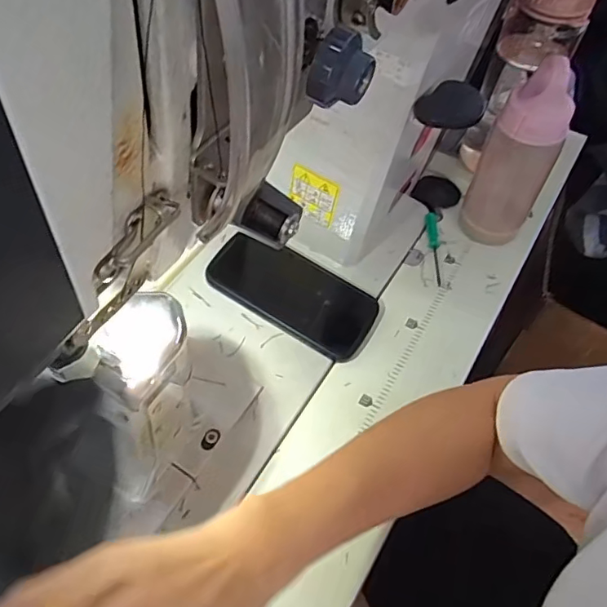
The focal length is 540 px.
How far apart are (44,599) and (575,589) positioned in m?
0.29

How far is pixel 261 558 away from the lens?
27.7cm

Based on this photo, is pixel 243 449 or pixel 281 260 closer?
pixel 243 449

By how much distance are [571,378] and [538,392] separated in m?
0.03

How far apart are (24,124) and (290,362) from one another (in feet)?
1.34

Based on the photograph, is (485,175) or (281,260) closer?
(485,175)

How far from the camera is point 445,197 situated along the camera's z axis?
63.8 centimetres

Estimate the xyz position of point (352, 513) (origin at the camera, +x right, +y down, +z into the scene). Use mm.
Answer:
(30, 126, 323)

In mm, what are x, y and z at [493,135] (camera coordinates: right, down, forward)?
(183, -162, 519)

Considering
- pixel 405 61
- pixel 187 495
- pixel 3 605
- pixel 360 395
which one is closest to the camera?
pixel 3 605

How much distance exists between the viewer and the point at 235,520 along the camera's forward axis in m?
0.29

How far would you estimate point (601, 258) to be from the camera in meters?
0.77

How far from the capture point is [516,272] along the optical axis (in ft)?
1.87

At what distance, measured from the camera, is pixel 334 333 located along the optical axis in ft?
2.20

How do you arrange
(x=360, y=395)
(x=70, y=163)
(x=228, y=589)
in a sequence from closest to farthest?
(x=70, y=163)
(x=228, y=589)
(x=360, y=395)

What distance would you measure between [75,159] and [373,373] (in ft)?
1.34

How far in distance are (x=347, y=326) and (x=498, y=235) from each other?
0.20 meters

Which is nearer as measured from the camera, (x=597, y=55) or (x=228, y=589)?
(x=228, y=589)

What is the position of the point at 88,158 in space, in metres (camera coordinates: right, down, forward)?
(-0.053, -0.036, 0.134)

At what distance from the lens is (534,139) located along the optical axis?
1.580 feet

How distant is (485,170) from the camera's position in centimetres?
56.4

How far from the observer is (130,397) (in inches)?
11.91

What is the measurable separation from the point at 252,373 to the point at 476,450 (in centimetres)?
21.0
